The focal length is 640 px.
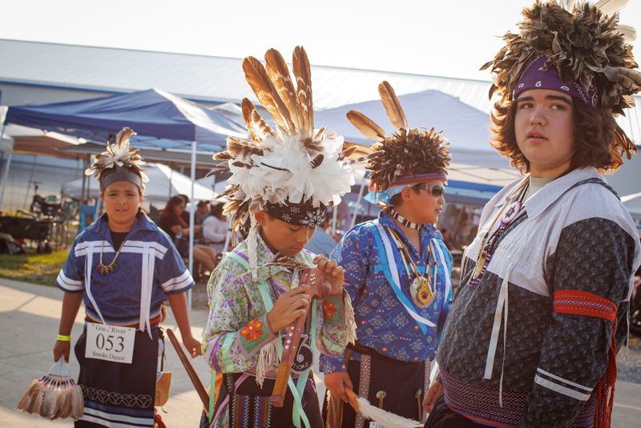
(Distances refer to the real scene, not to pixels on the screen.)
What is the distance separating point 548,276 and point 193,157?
300 inches

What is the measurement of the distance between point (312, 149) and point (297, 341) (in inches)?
29.5

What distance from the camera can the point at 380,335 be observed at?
3.24m

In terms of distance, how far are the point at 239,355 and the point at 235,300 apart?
227mm

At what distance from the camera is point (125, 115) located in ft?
30.6

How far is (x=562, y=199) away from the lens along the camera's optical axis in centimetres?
193

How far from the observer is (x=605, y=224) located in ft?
5.86

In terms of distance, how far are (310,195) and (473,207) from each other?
23329 mm

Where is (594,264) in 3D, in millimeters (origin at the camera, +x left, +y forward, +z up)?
(-754, 1766, -138)

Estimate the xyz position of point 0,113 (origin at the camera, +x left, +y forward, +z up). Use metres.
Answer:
(7.21, 14.45, 2.27)

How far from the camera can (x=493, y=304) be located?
198 centimetres

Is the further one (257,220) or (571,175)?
(257,220)

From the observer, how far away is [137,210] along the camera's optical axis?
12.8ft

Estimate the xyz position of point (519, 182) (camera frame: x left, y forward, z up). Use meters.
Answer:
(-0.76, 2.45, 0.12)

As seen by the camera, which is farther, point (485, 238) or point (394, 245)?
point (394, 245)

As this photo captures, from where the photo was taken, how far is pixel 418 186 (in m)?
3.50

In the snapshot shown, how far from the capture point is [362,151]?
3781 millimetres

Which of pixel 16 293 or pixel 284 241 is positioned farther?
pixel 16 293

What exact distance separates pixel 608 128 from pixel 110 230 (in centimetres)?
284

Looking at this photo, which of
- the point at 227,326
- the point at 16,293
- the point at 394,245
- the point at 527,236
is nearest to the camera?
the point at 527,236

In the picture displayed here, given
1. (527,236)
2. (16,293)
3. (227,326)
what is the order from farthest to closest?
(16,293)
(227,326)
(527,236)

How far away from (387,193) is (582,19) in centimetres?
164

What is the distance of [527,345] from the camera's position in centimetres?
192
